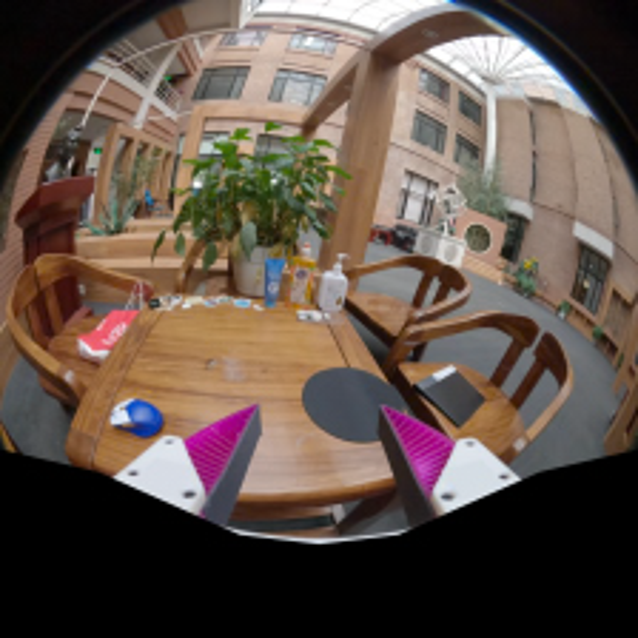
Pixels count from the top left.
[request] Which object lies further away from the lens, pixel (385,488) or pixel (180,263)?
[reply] Pixel (180,263)
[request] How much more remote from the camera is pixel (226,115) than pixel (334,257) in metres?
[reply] 1.28 m
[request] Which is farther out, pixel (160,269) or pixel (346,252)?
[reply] Pixel (346,252)
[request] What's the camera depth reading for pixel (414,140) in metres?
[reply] 5.78 m
